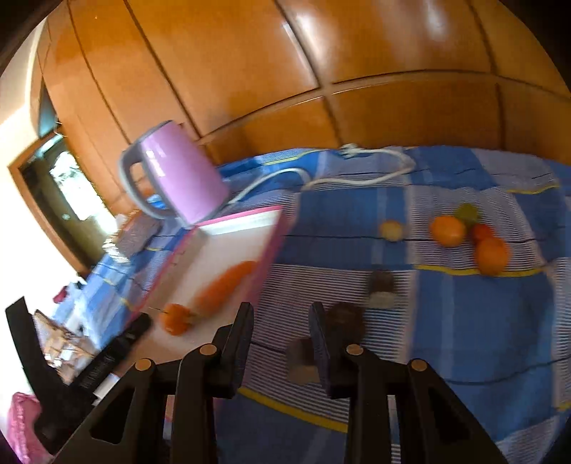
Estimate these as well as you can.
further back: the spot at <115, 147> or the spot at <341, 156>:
The spot at <115, 147>
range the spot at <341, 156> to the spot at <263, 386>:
17.3 in
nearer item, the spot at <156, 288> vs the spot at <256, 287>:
The spot at <256, 287>
